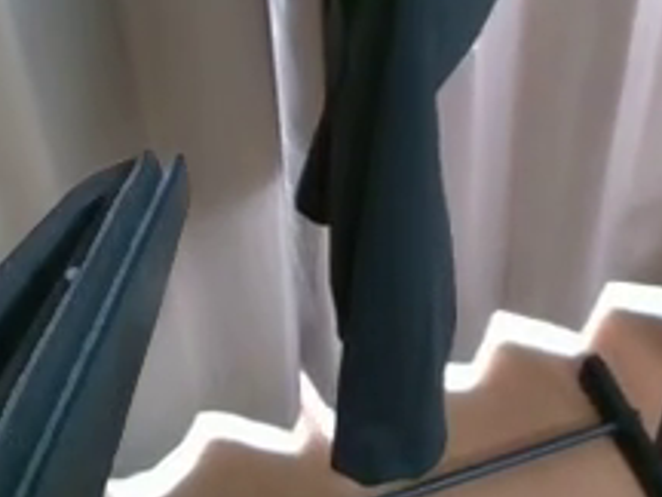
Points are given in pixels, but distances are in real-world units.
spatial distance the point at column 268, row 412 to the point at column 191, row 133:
0.48 m
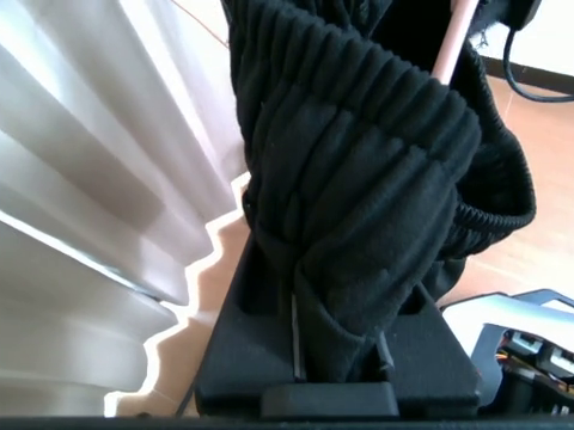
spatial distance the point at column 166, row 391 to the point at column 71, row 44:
1.05 m
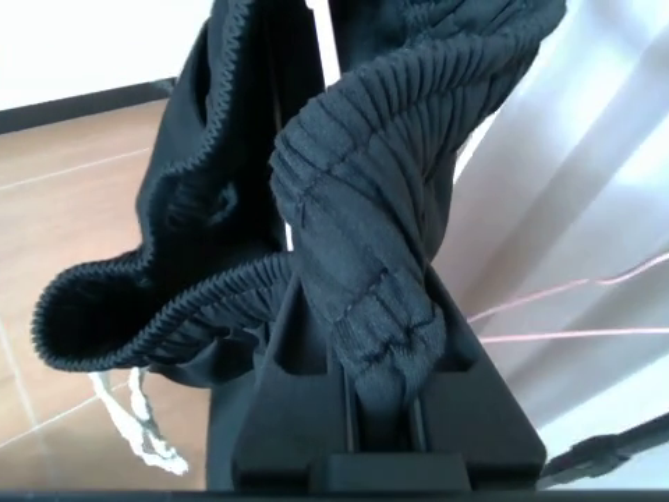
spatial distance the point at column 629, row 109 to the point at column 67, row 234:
1.48 m
